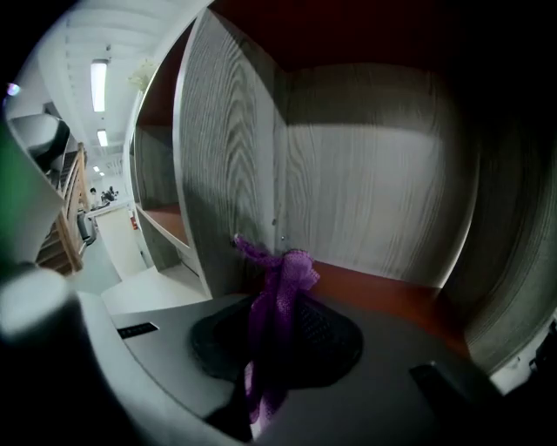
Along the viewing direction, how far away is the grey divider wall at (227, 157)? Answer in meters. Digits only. 0.088
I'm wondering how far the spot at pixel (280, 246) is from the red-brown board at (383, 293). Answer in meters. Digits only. 0.146
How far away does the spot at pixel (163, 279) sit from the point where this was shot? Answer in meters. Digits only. 0.440
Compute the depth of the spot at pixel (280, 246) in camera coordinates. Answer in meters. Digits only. 0.192
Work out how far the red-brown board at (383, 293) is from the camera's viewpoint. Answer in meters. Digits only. 0.114
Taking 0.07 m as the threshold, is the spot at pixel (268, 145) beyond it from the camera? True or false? true
